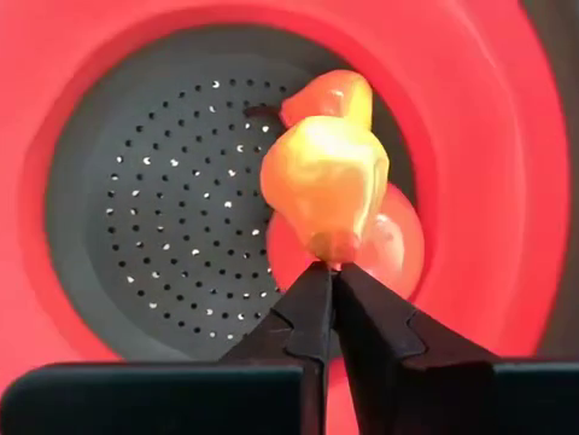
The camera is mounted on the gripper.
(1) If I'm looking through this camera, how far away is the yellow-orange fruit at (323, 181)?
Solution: 4.2 inches.
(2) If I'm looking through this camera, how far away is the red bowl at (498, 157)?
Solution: 5.0 inches.
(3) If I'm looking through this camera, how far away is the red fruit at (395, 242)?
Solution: 4.9 inches.
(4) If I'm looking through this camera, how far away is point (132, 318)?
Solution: 5.9 inches.
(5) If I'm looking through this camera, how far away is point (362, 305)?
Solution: 3.1 inches.
